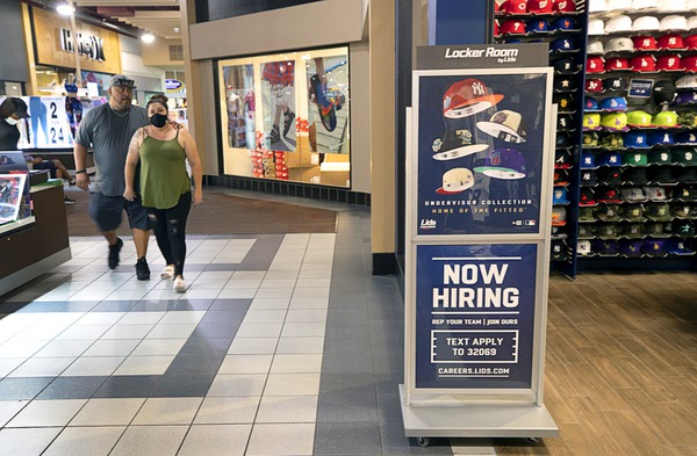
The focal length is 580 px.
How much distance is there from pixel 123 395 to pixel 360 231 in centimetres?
443

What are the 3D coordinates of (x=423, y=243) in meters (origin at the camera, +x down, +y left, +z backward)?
(0.06, -0.32, -2.46)

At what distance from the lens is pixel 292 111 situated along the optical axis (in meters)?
10.1

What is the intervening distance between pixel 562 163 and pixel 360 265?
6.65 feet

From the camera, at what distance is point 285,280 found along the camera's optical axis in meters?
5.11

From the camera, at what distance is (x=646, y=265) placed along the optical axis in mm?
5293

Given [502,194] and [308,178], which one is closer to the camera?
[502,194]

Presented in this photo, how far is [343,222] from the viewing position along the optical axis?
779 centimetres

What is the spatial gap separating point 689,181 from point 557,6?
6.30ft

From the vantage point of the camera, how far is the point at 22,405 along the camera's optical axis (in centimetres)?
292

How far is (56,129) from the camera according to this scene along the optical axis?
11.0 m

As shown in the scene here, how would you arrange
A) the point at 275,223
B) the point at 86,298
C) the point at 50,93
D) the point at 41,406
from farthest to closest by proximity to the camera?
1. the point at 50,93
2. the point at 275,223
3. the point at 86,298
4. the point at 41,406

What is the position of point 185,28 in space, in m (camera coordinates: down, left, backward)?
(-3.82, 3.12, -11.15)

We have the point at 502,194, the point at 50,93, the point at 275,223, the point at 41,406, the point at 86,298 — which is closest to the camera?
the point at 502,194

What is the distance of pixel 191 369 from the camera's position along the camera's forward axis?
3299 millimetres

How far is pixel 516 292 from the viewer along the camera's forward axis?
8.20 feet

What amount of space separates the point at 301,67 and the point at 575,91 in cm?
581

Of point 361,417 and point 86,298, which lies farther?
point 86,298

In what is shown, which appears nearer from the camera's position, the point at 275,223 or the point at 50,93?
the point at 275,223

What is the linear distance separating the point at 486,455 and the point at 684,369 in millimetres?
1546

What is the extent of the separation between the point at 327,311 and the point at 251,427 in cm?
164

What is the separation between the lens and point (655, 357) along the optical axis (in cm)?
343

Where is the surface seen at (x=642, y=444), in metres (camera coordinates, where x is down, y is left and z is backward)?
(0.94, -1.27, -2.51)
